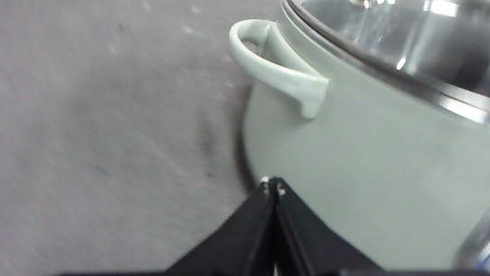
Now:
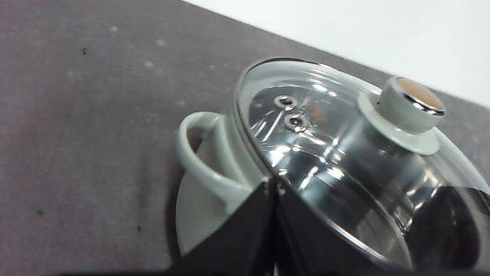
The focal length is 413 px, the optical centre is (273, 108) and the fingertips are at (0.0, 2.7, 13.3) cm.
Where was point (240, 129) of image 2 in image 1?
[297, 21]
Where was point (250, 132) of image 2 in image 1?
[310, 18]
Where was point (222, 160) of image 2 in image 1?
[285, 59]
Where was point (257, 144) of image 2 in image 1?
[323, 28]
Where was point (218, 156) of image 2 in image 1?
[280, 56]
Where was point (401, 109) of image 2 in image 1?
out of view
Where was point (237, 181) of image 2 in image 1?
[310, 74]
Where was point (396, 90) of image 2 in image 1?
out of view
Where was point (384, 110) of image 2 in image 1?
out of view
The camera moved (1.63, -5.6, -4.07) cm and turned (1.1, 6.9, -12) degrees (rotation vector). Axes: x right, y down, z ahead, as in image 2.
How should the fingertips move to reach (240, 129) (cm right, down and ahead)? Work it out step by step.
Same point in image 1: (297, 21)
Lens distortion: small
Without the rotation = (297, 21) rotated by (-1.1, -6.9, 12) degrees = (264, 31)
Disparity in y = 31 - 129 = -98 px
Pixels from centre = 31 - 108 = -77 px
Depth = (focal length * move down - pixels from centre * move ahead) / disparity = (413 * (-5.6) - (-77) * (-4.07)) / (-98) = (-2312.8 - 313.39) / (-98) = -2626.19 / (-98) = 26.8 cm
Right of the camera = (x - centre x) * depth / focal length = (240 - 273) * 26.8 / 413 = -2.1 cm
Down from the camera = (y - centre y) * depth / focal length = (129 - 108) * 26.8 / 413 = 1.4 cm
Offset = (right, down, depth) - fingertips = (-2.1, 1.4, 26.8) - (0.0, 2.7, 13.3) = (-2.1, -1.3, 13.5) cm
Between the fingers? no
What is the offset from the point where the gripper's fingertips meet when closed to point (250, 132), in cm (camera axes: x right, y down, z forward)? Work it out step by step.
Same point in image 1: (310, 18)
Lens distortion: small
Without the rotation = (310, 18) rotated by (-1.1, -6.9, 12) degrees = (277, 31)
Disparity in y = 31 - 132 = -101 px
Pixels from centre = 31 - 108 = -77 px
Depth = (focal length * move down - pixels from centre * move ahead) / disparity = (413 * (-5.6) - (-77) * (-4.07)) / (-101) = (-2312.8 - 313.39) / (-101) = -2626.19 / (-101) = 26.0 cm
Right of the camera = (x - centre x) * depth / focal length = (250 - 273) * 26.0 / 413 = -1.4 cm
Down from the camera = (y - centre y) * depth / focal length = (132 - 108) * 26.0 / 413 = 1.5 cm
Offset = (right, down, depth) - fingertips = (-1.4, 1.5, 26.0) - (0.0, 2.7, 13.3) = (-1.4, -1.2, 12.7) cm
Between the fingers? no
